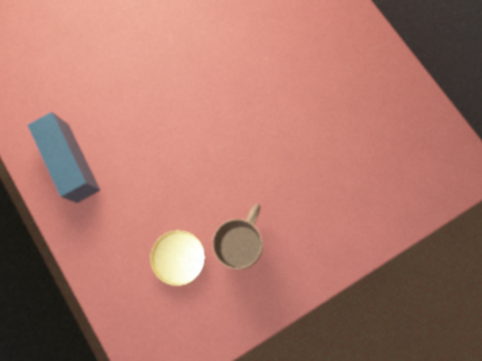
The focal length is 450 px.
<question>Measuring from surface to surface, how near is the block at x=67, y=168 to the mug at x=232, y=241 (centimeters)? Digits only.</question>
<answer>23.8</answer>
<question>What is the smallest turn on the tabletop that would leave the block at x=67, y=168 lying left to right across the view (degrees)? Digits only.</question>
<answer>62</answer>
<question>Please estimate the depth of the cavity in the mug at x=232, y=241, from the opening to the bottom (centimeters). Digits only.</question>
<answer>8.5</answer>
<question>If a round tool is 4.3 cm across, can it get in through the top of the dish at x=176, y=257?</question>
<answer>Yes</answer>
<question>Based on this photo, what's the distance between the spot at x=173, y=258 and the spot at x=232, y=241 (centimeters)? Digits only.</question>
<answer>10.6</answer>
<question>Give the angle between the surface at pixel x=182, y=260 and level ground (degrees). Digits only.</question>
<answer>0</answer>
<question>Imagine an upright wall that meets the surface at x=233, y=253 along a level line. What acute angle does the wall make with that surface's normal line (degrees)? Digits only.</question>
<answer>1</answer>
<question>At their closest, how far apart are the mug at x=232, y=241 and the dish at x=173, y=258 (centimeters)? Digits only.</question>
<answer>2.7</answer>
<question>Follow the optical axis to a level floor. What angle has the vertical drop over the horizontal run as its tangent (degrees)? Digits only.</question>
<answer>77</answer>
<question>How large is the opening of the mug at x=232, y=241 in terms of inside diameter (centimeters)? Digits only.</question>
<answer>7.3</answer>
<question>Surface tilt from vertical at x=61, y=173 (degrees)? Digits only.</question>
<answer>90</answer>
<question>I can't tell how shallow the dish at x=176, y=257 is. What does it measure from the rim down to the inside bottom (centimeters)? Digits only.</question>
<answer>1.6</answer>
